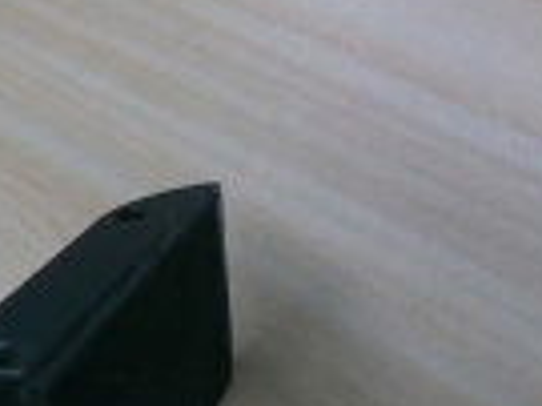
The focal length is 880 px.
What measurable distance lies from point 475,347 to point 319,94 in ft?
0.138

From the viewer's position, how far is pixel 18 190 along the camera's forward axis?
0.411 ft

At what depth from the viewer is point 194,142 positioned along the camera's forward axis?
123 mm

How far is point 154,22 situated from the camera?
13.4 cm

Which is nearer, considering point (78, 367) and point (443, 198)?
point (78, 367)

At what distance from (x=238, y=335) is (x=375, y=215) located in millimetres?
22

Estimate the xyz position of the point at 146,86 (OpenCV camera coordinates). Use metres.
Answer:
(-0.017, -0.016, 0.129)

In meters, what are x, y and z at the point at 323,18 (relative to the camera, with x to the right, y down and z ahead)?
(0.008, -0.027, 0.128)

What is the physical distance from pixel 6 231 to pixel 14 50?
2.9 centimetres

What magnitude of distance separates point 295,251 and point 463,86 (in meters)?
0.032

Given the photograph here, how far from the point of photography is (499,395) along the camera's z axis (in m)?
0.099

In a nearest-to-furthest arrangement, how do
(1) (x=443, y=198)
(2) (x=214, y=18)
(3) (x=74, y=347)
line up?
(3) (x=74, y=347), (1) (x=443, y=198), (2) (x=214, y=18)

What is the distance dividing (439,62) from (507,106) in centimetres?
1.2

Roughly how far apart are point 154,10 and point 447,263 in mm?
59

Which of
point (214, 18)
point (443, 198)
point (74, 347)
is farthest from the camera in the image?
point (214, 18)

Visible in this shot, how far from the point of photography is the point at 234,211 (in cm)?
11.7

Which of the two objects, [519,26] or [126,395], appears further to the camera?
[519,26]

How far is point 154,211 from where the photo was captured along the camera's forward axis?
8.1cm

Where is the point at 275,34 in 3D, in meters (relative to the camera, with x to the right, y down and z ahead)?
(0.001, -0.024, 0.129)

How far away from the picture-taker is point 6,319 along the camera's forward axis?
0.067 metres

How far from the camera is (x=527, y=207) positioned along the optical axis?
108mm

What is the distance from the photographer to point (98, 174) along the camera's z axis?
0.406ft

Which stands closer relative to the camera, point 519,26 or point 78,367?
point 78,367
